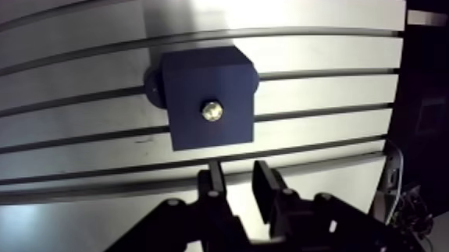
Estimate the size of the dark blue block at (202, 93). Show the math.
Actual size ~ 9.5 cm
Opposite edges: (198, 49), (209, 147)
Size in pixels = sqrt((209 - 198)**2 + (147 - 49)**2) = 99 px
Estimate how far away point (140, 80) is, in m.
0.306
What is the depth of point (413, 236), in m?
1.554
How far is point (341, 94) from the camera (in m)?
0.326
